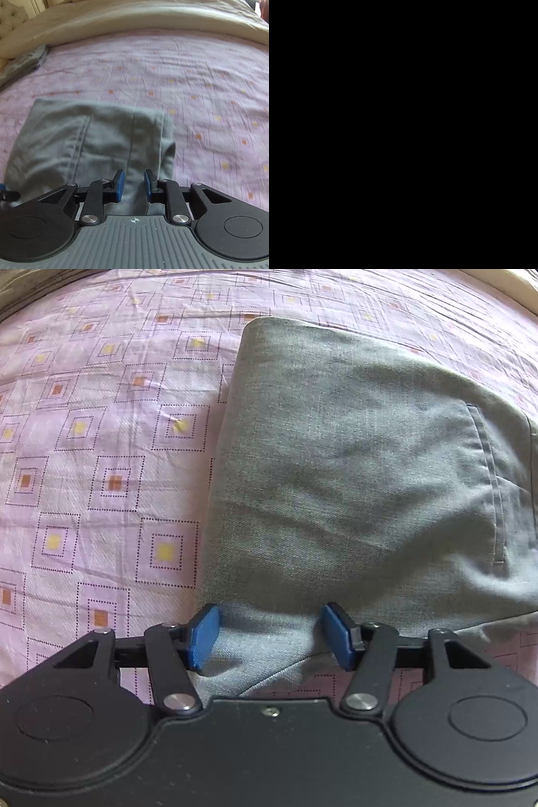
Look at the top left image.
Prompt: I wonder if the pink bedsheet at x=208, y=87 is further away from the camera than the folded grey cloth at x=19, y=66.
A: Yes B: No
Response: B

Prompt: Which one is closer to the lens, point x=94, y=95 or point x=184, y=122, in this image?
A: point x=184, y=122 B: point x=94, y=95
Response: A

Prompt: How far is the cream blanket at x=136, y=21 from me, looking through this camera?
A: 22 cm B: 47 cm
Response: B

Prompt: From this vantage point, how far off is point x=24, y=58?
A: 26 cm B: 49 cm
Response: B

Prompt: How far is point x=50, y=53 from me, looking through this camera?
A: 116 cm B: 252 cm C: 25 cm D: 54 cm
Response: D

